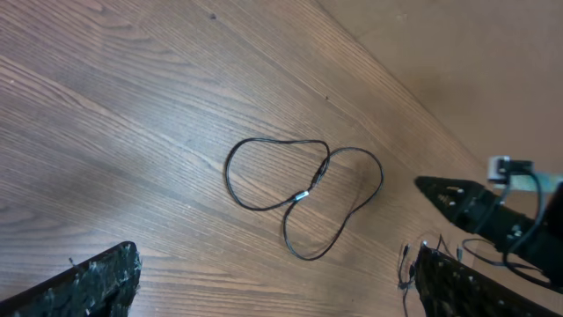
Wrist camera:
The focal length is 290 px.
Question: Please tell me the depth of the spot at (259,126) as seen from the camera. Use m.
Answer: 0.514 m

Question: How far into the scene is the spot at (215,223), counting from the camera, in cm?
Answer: 47.9 cm

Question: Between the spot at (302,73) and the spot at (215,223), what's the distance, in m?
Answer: 0.323 m

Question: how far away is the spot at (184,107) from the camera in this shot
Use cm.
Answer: 44.8 cm

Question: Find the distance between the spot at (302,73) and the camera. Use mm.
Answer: 558 mm

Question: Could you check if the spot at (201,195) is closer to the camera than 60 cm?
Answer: Yes

